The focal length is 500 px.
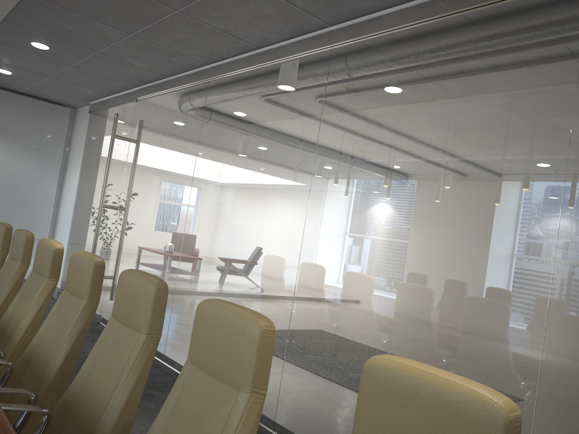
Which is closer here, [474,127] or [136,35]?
[474,127]

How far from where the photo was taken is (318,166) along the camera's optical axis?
4.18 metres

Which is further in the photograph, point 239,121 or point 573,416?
point 239,121

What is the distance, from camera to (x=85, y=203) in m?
8.32

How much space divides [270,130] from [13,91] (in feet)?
21.1

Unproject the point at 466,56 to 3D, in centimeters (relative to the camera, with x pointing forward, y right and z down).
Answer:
(326, 115, -104)

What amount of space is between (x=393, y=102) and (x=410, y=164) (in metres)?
0.52

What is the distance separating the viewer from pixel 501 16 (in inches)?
123

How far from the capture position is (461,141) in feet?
10.5

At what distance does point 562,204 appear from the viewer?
2.69m

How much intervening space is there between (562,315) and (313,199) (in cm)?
208

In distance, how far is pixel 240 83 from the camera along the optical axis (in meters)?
5.27

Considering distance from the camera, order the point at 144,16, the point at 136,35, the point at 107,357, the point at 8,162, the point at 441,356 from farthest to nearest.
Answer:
the point at 8,162 > the point at 136,35 > the point at 144,16 > the point at 441,356 > the point at 107,357

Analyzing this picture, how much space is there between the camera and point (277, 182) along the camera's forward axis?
14.9 ft

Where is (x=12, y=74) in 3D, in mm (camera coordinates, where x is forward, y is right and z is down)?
(7663, -4239, -2173)

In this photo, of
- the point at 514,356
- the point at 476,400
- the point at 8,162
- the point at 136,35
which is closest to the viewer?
the point at 476,400

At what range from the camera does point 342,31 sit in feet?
13.6

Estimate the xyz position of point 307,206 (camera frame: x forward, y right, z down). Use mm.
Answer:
(4203, 154, -88)

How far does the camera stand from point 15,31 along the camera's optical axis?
5.61m

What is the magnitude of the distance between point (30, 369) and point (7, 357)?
0.42m

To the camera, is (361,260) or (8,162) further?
(8,162)

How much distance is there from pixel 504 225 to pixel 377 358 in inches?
73.1

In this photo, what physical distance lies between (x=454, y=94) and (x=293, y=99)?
5.49 feet
